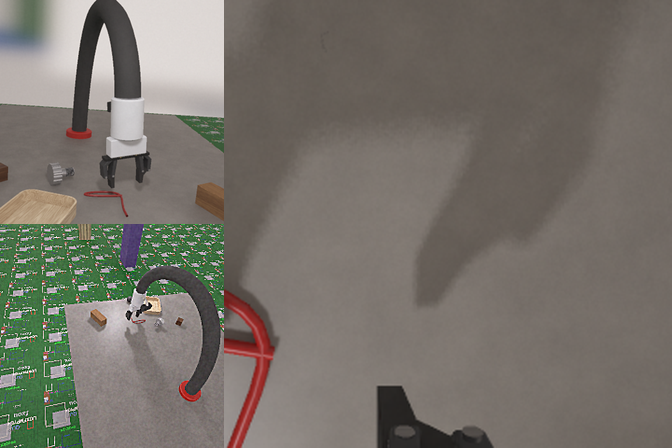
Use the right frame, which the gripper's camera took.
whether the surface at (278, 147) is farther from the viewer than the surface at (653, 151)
no
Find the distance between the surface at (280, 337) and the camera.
about 166 millimeters
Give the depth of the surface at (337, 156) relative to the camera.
about 160 millimeters
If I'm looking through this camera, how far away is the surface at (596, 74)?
about 176 millimeters
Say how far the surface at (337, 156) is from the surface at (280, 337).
about 64 millimeters
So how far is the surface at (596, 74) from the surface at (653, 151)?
about 33 millimeters
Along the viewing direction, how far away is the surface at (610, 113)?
about 180 millimeters
